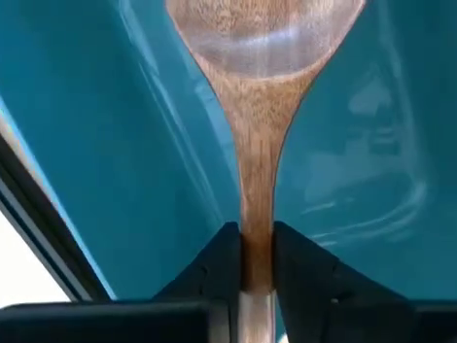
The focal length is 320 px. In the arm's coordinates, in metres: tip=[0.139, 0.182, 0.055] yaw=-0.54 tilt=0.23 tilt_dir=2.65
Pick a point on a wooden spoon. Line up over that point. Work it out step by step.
Wooden spoon: at (262, 43)
Where the gripper would land: (253, 233)
Offset right in the image ≈ 0.002 m
Offset up in the image ≈ 0.061 m
Image right, in the arm's axes = (cos(yaw), sin(yaw)) = (cos(-0.54), sin(-0.54)) = (0.858, -0.514)
Image up, in the arm's axes = (-sin(yaw), cos(yaw)) = (0.514, 0.858)
Move = offset right × image right + offset up × image up = 0.002 × (0.858, -0.514) + 0.061 × (0.514, 0.858) = (0.033, 0.051) m
Target = tip + move = (0.139, 0.182) + (0.033, 0.051) = (0.172, 0.233) m
Distance to move = √(0.033² + 0.051²) = 0.061 m
Lined up already (within 0.02 m)? 0.061 ≥ 0.02, so no
